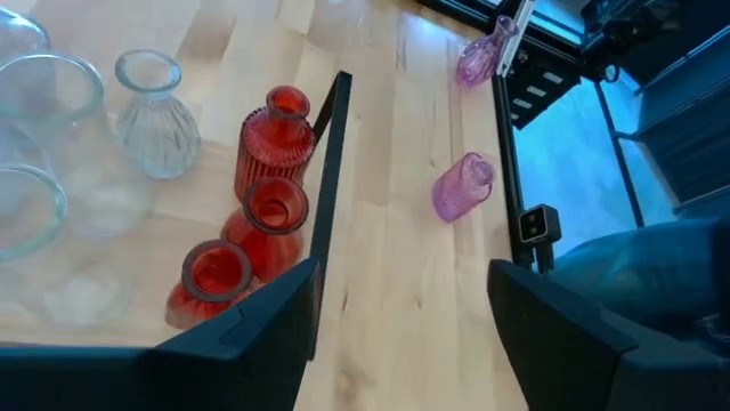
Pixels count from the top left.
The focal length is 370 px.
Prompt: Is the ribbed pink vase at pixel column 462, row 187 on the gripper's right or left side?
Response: Should be right.

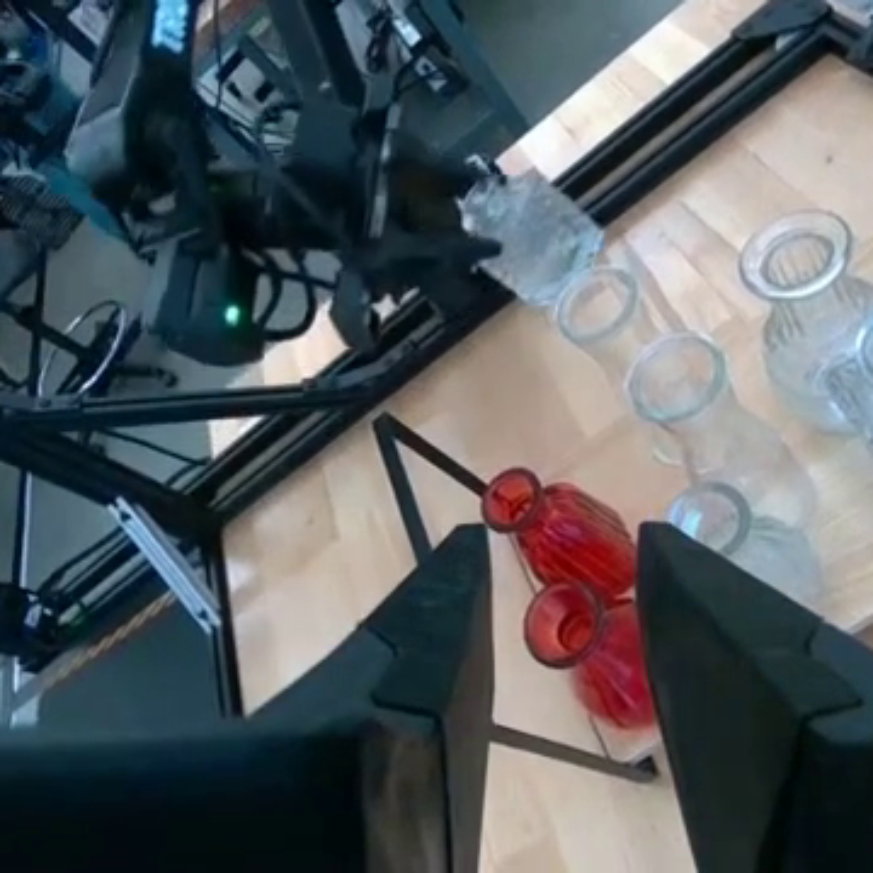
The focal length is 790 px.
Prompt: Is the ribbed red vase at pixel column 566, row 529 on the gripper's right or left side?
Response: Should be right.

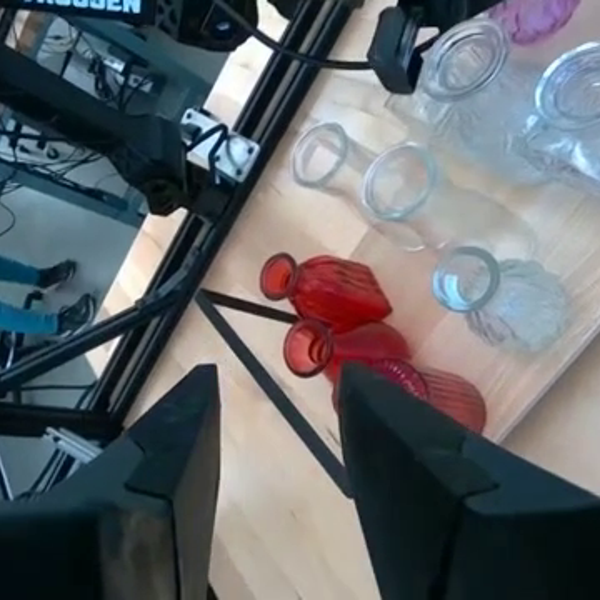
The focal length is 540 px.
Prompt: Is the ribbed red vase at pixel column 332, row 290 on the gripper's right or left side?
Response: Should be right.

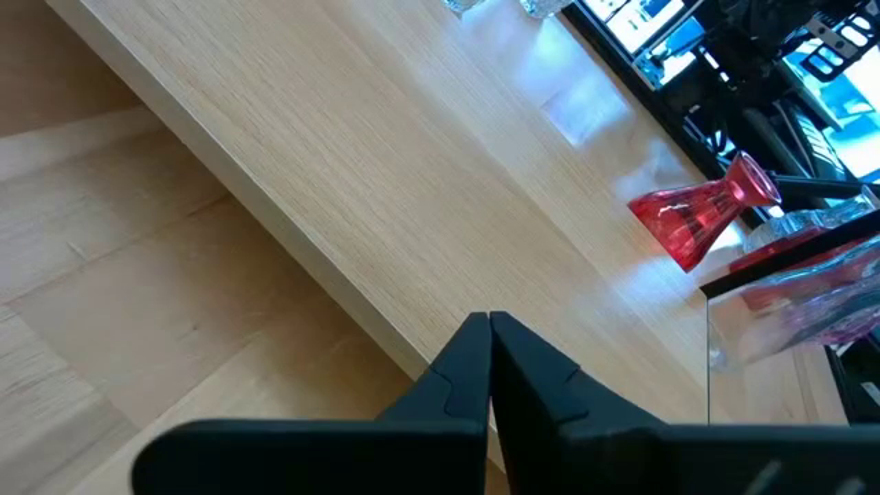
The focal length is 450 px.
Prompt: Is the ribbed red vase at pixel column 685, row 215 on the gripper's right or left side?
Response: Should be right.

